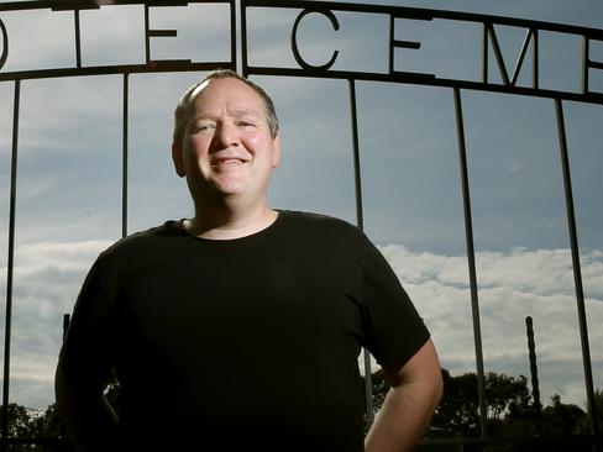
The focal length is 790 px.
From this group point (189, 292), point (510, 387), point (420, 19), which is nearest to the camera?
point (189, 292)

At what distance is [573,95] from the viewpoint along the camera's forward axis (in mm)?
4479

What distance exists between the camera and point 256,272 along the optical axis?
151cm

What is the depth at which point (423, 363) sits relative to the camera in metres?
1.65

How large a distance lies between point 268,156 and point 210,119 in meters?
0.15

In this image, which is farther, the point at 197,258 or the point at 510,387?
the point at 510,387

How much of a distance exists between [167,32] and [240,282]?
272cm

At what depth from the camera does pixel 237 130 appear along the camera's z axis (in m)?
1.64

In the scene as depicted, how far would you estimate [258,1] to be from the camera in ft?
13.1

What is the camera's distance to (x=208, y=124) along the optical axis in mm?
1636

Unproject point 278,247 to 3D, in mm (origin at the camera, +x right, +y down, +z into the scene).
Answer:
(-45, 43, 1565)

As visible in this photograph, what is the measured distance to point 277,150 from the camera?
1.80m

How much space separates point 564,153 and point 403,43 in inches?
43.1

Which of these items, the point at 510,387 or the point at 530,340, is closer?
the point at 530,340

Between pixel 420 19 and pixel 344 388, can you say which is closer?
pixel 344 388

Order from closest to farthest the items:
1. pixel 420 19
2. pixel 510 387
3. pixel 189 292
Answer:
pixel 189 292, pixel 420 19, pixel 510 387

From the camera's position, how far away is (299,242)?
1584mm

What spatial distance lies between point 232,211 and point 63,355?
1.56ft

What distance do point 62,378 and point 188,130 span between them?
59 cm

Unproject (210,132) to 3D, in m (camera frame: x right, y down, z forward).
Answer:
(-0.19, -0.19, 1.63)

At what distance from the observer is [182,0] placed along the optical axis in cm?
396

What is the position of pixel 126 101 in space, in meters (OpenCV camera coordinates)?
(-0.87, -0.62, 3.90)

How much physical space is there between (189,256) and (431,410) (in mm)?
596
